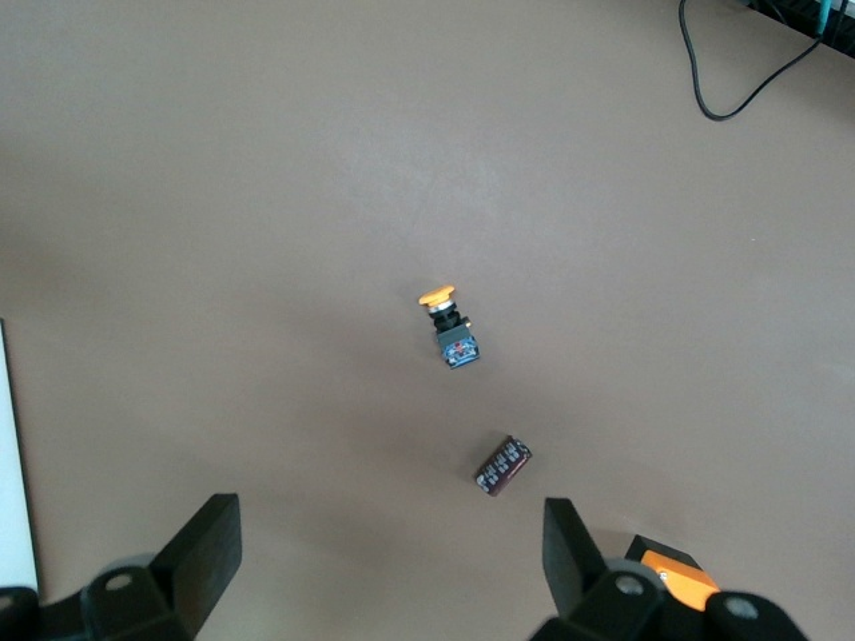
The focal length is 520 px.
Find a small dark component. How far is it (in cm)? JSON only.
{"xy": [504, 464], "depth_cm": 54.3}
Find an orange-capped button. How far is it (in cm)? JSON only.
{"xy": [450, 329], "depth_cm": 52.3}
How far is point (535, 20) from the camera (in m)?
0.509
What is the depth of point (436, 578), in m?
0.585
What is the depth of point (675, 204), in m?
0.530
